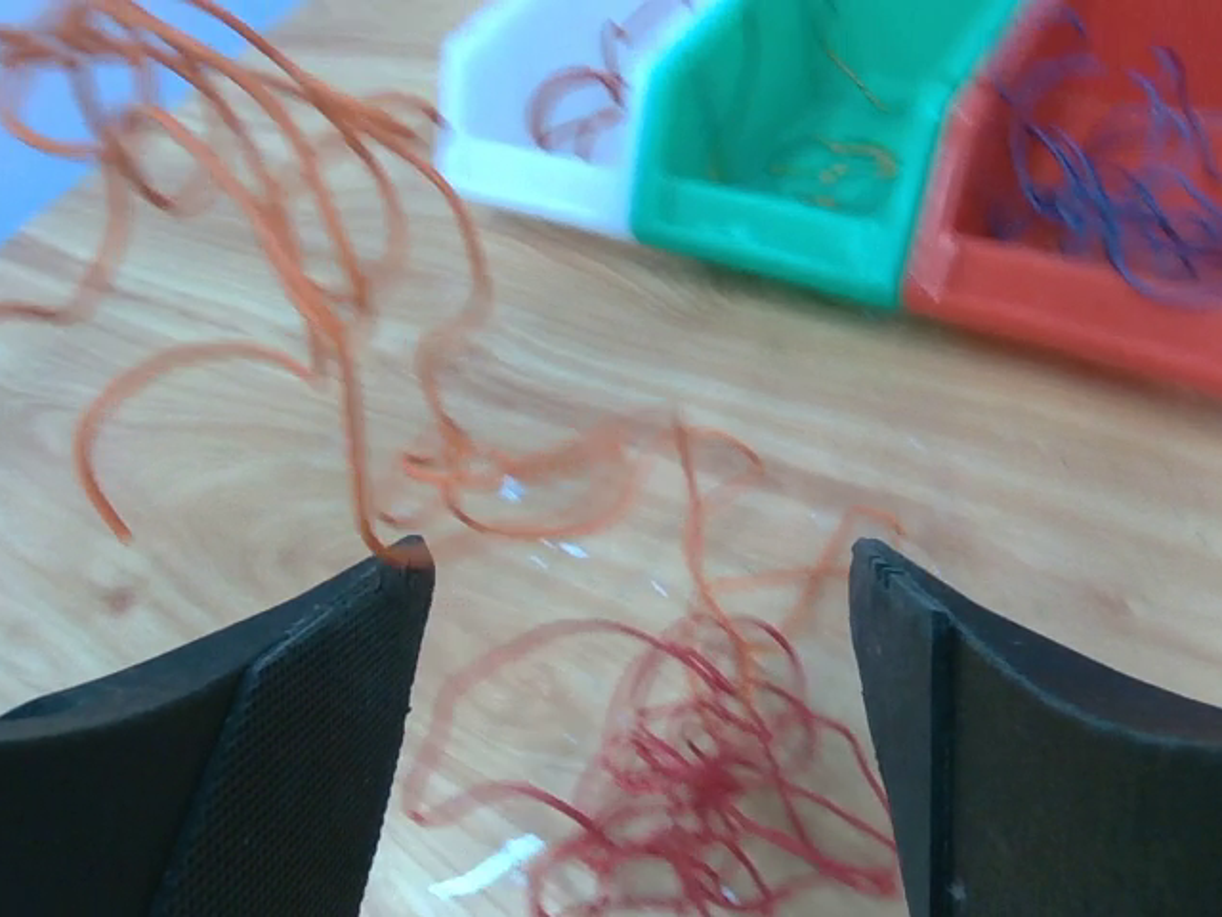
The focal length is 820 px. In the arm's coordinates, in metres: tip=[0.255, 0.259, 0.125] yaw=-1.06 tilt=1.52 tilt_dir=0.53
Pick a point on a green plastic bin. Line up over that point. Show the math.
Green plastic bin: at (802, 90)
Spot straight below the gripper: (748, 762)
Gap right in the image ≈ 0.046 m
Gap up in the image ≈ 0.317 m
Image right, in the arm's axes = (cos(yaw), sin(yaw)) = (cos(-1.06), sin(-1.06)) = (0.489, -0.872)
Image up, in the arm's axes = (-sin(yaw), cos(yaw)) = (0.872, 0.489)
Move = gap right · image right + gap up · image up = 0.046 · (0.489, -0.872) + 0.317 · (0.872, 0.489) = (0.299, 0.115) m
New position = tip + move = (0.255, 0.259) + (0.299, 0.115) = (0.554, 0.374) m
Length of the move = √(0.299² + 0.115²) = 0.320 m
Lined up already (within 0.02 m)? 0.320 ≥ 0.02, so no
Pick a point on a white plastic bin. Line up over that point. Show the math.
White plastic bin: at (527, 42)
Spot straight below the gripper: (748, 762)
Gap right in the image ≈ -0.085 m
Gap up in the image ≈ 0.338 m
Image right, in the arm's axes = (cos(yaw), sin(yaw)) = (cos(-1.06), sin(-1.06)) = (0.489, -0.872)
Image up, in the arm's axes = (-sin(yaw), cos(yaw)) = (0.872, 0.489)
Move = gap right · image right + gap up · image up = -0.085 · (0.489, -0.872) + 0.338 · (0.872, 0.489) = (0.253, 0.239) m
New position = tip + move = (0.255, 0.259) + (0.253, 0.239) = (0.508, 0.498) m
Length of the move = √(0.253² + 0.239²) = 0.348 m
Lined up already (within 0.02 m)? 0.348 ≥ 0.02, so no
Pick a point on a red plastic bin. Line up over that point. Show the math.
Red plastic bin: at (993, 285)
Spot straight below the gripper: (748, 762)
Gap right in the image ≈ 0.096 m
Gap up in the image ≈ 0.139 m
Image right, in the arm's axes = (cos(yaw), sin(yaw)) = (cos(-1.06), sin(-1.06)) = (0.489, -0.872)
Image up, in the arm's axes = (-sin(yaw), cos(yaw)) = (0.872, 0.489)
Move = gap right · image right + gap up · image up = 0.096 · (0.489, -0.872) + 0.139 · (0.872, 0.489) = (0.168, -0.016) m
New position = tip + move = (0.255, 0.259) + (0.168, -0.016) = (0.423, 0.243) m
Length of the move = √(0.168² + (-0.016)²) = 0.169 m
Lined up already (within 0.02 m)? 0.169 ≥ 0.02, so no
